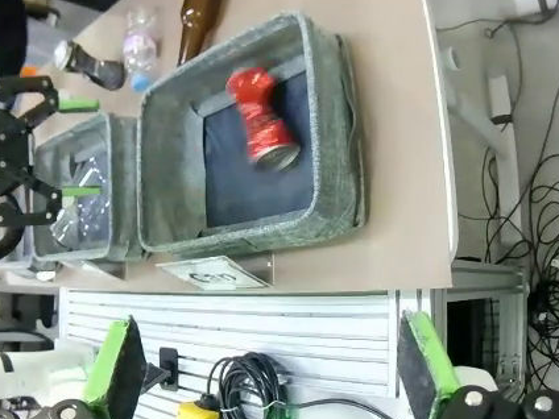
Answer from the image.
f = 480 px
how far away is pixel (172, 66) from the camera in this shot
Measure in m. Number only. -> 0.735
Distance of pixel (549, 100) from the lens in m? Number only. -> 1.248
For this image, determine the depth of pixel (8, 94). Measure in m. Number only. -> 0.383
